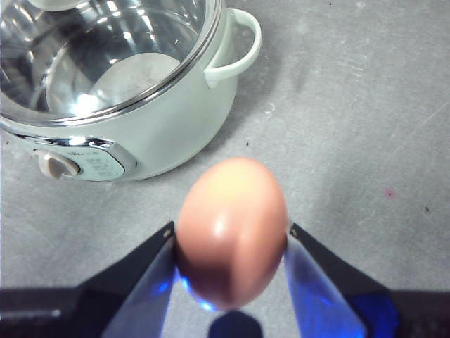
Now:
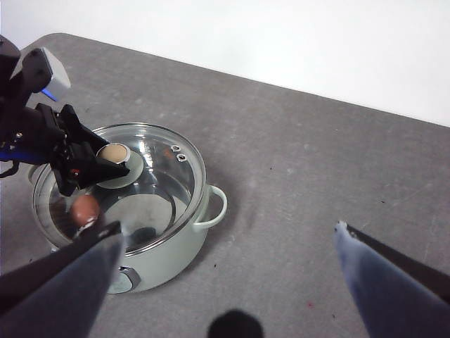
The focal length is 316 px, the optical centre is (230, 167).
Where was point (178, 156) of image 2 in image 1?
out of view
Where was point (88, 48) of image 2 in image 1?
out of view
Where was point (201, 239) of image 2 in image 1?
[224, 104]
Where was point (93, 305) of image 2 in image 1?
on the gripper
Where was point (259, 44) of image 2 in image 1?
out of view
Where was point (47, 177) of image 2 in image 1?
out of view
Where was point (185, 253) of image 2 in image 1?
[199, 123]
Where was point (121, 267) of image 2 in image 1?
[98, 141]
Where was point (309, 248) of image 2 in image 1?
[389, 115]
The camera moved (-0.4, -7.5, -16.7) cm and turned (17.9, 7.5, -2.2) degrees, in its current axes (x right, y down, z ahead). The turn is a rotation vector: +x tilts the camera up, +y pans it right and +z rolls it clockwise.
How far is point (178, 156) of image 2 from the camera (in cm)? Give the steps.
Match in image 1: out of view, so can't triangulate
Estimated depth ≈ 49.6 cm
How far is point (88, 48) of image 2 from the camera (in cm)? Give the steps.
Match in image 1: out of view, so can't triangulate
Estimated depth ≈ 94.1 cm
